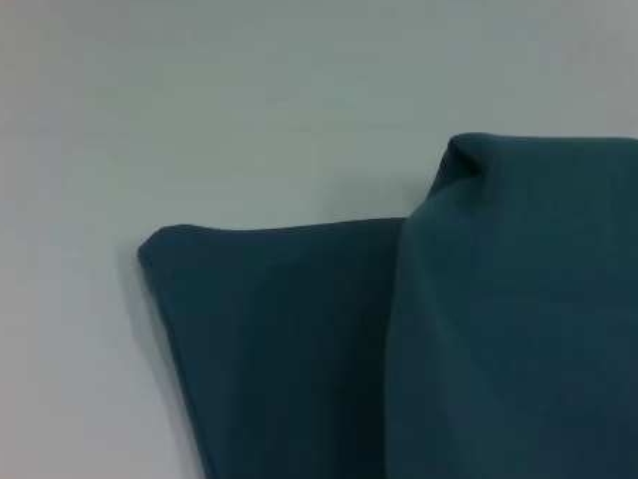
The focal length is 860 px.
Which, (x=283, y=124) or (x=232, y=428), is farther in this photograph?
(x=283, y=124)

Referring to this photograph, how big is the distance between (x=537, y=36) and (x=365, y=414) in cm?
34.3

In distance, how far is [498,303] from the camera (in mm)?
303

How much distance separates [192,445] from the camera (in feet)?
0.856

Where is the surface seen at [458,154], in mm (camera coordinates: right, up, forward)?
(57, 35, 361)

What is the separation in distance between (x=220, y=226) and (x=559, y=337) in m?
0.132

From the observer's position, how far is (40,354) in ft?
0.900

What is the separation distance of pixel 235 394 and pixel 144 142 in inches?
5.72

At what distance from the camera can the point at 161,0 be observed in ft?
1.618

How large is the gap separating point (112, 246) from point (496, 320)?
0.140m

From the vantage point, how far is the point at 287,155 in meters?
0.389

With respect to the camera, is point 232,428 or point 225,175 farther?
point 225,175

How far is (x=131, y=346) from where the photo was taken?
28.4 centimetres

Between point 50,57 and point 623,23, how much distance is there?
1.224 feet

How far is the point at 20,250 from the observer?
309mm

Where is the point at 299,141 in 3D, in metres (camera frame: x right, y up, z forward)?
(-0.009, 0.046, 0.400)

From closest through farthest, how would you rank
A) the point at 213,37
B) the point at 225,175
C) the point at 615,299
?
the point at 615,299 → the point at 225,175 → the point at 213,37

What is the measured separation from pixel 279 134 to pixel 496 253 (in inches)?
5.12

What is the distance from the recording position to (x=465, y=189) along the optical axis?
13.44 inches

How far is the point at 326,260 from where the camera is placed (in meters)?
0.333

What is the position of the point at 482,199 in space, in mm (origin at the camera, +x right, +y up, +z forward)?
(62, 15, 334)

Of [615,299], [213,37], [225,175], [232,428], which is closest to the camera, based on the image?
[232,428]
